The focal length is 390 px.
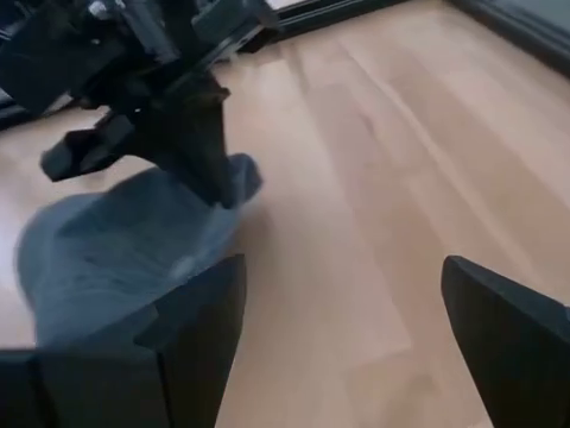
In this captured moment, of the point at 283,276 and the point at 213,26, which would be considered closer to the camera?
the point at 213,26

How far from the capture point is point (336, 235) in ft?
0.999

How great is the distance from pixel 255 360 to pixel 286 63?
40.7cm

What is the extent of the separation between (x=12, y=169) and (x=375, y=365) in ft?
1.702

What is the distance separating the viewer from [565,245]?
0.245m

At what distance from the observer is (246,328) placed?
271 millimetres

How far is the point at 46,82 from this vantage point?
19.9 cm

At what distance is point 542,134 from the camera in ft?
1.041

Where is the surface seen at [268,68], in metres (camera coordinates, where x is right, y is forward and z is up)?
(-0.021, 0.530, 0.198)

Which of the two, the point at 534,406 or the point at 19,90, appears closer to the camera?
the point at 534,406

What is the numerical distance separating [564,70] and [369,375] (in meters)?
0.351

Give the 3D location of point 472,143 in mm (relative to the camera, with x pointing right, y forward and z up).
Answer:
(166, 333, 63)

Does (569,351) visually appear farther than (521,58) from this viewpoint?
No

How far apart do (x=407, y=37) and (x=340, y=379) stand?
1.440 ft

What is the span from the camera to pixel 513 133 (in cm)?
32.7

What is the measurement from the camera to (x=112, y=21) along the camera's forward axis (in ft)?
0.671

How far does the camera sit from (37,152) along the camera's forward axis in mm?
533

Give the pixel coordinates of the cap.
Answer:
(122, 251)
